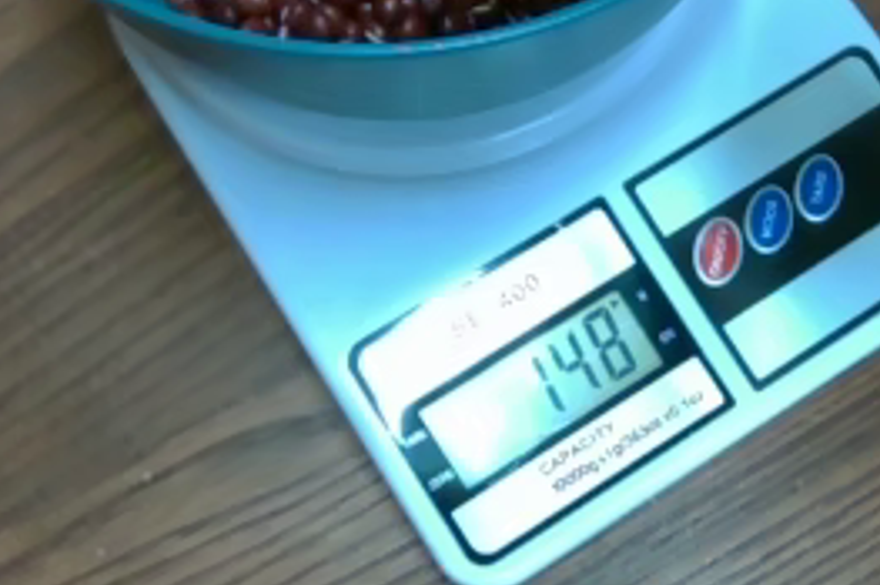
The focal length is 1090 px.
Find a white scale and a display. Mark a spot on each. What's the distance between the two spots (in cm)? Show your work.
White scale: pixel (667, 235), depth ≈ 24.6 cm
Display: pixel (587, 359), depth ≈ 24.1 cm
Difference across the image ≈ 3.3 cm
Depth difference = 24.6 - 24.1 = 0.5 cm
Distance = √(difference across the image² + depth difference²) = √(3.3² + 0.5²) = 3.3 cm
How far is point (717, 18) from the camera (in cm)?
25.4
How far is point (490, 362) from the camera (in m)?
0.24
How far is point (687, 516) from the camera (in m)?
0.25
